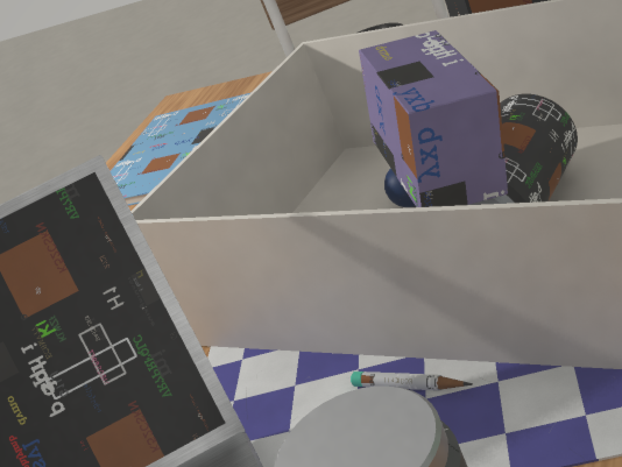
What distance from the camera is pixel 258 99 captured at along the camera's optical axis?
889 mm

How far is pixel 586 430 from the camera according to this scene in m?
0.57

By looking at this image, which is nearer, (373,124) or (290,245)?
(290,245)

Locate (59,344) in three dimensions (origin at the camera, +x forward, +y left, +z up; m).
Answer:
(0.660, 0.166, -0.073)

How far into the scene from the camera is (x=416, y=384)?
0.65m

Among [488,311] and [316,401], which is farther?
[316,401]

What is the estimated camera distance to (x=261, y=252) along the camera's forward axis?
69.4cm

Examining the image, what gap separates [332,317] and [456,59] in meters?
0.20

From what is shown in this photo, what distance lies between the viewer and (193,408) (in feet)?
2.18

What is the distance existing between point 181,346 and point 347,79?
37.9cm

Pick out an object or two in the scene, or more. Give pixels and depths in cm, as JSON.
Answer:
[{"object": "box", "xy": [435, 121], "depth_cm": 63.9}, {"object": "pen", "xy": [405, 381], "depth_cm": 65.3}]

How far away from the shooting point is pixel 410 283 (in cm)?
64.4

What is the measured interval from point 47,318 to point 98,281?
0.136 feet

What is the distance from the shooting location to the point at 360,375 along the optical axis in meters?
0.67

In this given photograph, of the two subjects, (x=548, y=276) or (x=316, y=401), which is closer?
(x=548, y=276)

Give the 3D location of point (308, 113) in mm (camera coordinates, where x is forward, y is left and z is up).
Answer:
(951, 3, 114)

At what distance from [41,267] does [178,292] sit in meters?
0.13

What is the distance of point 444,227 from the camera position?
1.973ft
